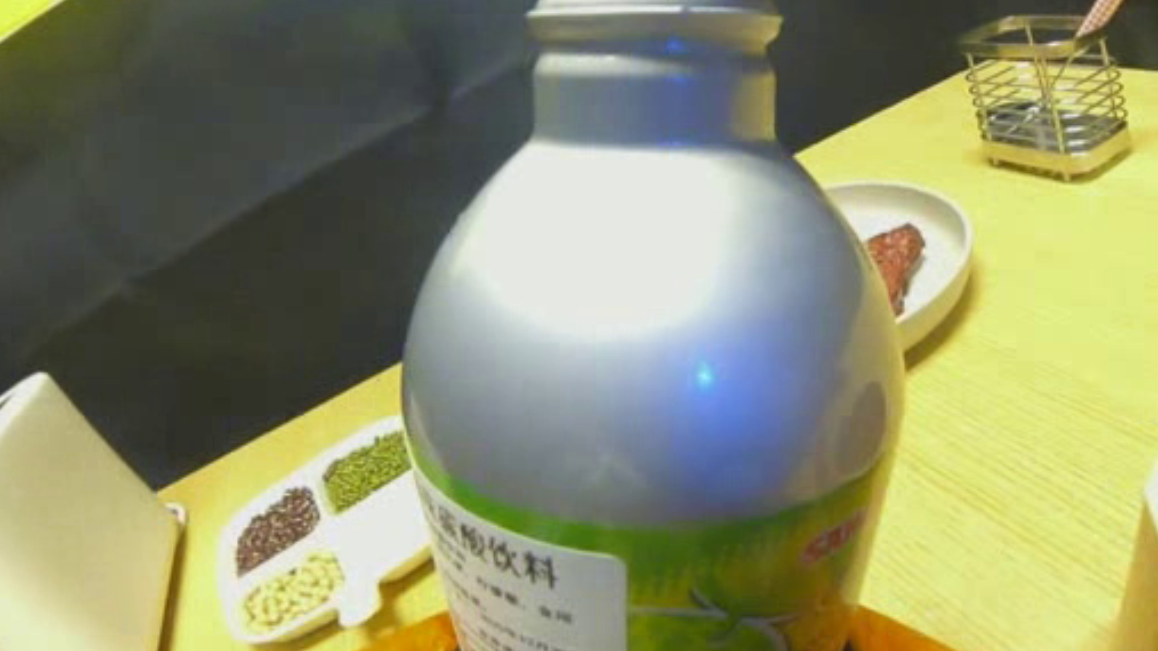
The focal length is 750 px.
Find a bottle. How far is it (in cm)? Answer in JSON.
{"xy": [658, 371], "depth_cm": 7.1}
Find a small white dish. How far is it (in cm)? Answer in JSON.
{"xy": [880, 204], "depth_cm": 44.0}
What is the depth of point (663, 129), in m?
0.078
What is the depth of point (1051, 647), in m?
0.177
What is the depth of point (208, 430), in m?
0.547
